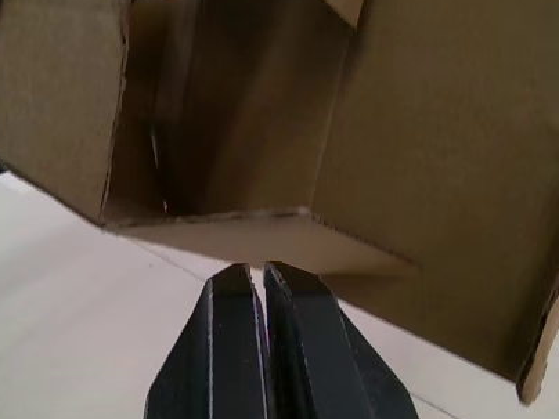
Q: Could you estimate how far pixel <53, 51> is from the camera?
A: The camera is 11.0 cm from pixel <53, 51>.
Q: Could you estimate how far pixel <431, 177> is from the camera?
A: The camera is 11.8 cm from pixel <431, 177>.
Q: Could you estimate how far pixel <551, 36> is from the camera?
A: The camera is 10.6 cm from pixel <551, 36>.
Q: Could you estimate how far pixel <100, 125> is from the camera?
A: The camera is 9.7 cm from pixel <100, 125>.
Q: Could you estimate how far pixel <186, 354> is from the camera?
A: The camera is 6.9 cm from pixel <186, 354>.
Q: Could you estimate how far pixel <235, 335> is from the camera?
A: The camera is 7.0 cm from pixel <235, 335>.
